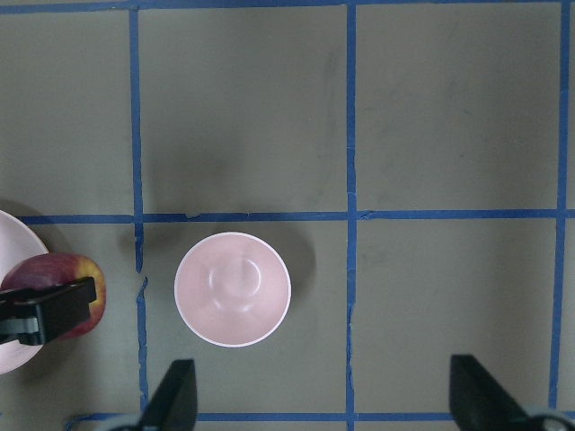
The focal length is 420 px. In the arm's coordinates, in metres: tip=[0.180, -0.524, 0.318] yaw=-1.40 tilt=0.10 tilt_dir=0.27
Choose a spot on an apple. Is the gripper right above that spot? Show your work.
Apple: pixel (42, 271)
Spot straight below the gripper: (305, 266)
Error right in the image ≈ -0.216 m
Error up in the image ≈ 0.016 m
Image right, in the arm's axes = (cos(yaw), sin(yaw)) = (cos(-1.40), sin(-1.40)) = (0.170, -0.985)
Image up, in the arm's axes = (-sin(yaw), cos(yaw)) = (0.985, 0.170)
Move = error right × image right + error up × image up = -0.216 × (0.170, -0.985) + 0.016 × (0.985, 0.170) = (-0.021, 0.215) m
New position = tip + move = (0.180, -0.524) + (-0.021, 0.215) = (0.159, -0.309) m
Distance to move = √((-0.021)² + 0.215²) = 0.216 m
Lined up (within 0.02 m)? 0.216 ≥ 0.02, so no
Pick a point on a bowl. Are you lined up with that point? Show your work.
Bowl: pixel (232, 285)
Spot straight below the gripper: (305, 266)
Error right in the image ≈ -0.084 m
Error up in the image ≈ -0.020 m
Image right, in the arm's axes = (cos(yaw), sin(yaw)) = (cos(-1.40), sin(-1.40)) = (0.170, -0.985)
Image up, in the arm's axes = (-sin(yaw), cos(yaw)) = (0.985, 0.170)
Move = error right × image right + error up × image up = -0.084 × (0.170, -0.985) + (-0.020) × (0.985, 0.170) = (-0.034, 0.079) m
New position = tip + move = (0.180, -0.524) + (-0.034, 0.079) = (0.146, -0.445) m
Distance to move = √((-0.034)² + 0.079²) = 0.086 m
Lined up (within 0.02 m)? 0.086 ≥ 0.02, so no
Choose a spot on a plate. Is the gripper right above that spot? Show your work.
Plate: pixel (21, 244)
Spot straight below the gripper: (305, 266)
Error right in the image ≈ -0.323 m
Error up in the image ≈ 0.030 m
Image right, in the arm's axes = (cos(yaw), sin(yaw)) = (cos(-1.40), sin(-1.40)) = (0.170, -0.985)
Image up, in the arm's axes = (-sin(yaw), cos(yaw)) = (0.985, 0.170)
Move = error right × image right + error up × image up = -0.323 × (0.170, -0.985) + 0.030 × (0.985, 0.170) = (-0.025, 0.323) m
New position = tip + move = (0.180, -0.524) + (-0.025, 0.323) = (0.155, -0.201) m
Distance to move = √((-0.025)² + 0.323²) = 0.324 m
Lined up (within 0.02 m)? 0.324 ≥ 0.02, so no
